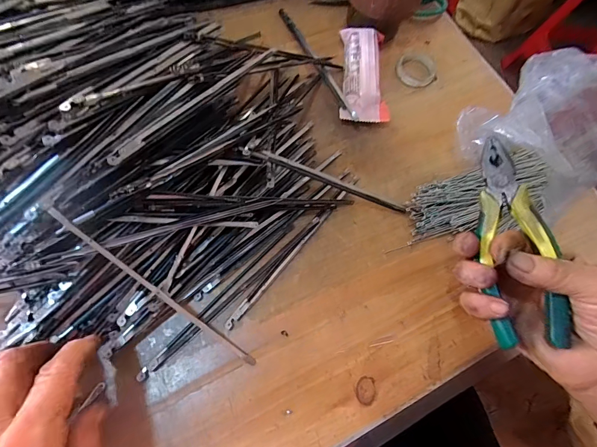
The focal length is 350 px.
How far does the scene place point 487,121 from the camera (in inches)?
12.71

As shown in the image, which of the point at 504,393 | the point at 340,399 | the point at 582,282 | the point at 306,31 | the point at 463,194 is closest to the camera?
the point at 582,282

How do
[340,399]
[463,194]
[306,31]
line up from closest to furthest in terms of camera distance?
[340,399], [463,194], [306,31]

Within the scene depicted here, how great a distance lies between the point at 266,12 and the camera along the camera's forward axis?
1.400 ft

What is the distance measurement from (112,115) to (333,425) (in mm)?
284

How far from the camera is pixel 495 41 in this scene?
145.6 centimetres

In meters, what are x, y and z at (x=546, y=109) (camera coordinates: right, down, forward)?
(0.230, -0.106, 0.321)

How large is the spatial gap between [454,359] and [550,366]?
0.229 feet

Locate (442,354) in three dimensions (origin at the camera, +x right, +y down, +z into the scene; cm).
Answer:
(12.3, 11.1, 29.4)

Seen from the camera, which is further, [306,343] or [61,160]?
[306,343]

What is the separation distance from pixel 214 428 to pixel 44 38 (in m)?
0.320

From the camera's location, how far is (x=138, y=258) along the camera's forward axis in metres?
0.266

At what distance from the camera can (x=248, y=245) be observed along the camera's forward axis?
303mm

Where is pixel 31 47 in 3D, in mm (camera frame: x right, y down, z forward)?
(-195, -128, 252)

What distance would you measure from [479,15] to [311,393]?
1.687 metres

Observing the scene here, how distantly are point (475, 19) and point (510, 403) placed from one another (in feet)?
4.928

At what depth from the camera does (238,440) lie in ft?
0.820

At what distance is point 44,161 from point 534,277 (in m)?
0.330

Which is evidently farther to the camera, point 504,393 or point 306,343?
point 504,393

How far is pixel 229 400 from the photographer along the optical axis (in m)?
0.260

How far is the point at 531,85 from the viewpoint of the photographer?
0.346 meters

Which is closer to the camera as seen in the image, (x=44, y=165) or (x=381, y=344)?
(x=44, y=165)

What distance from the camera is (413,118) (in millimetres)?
392
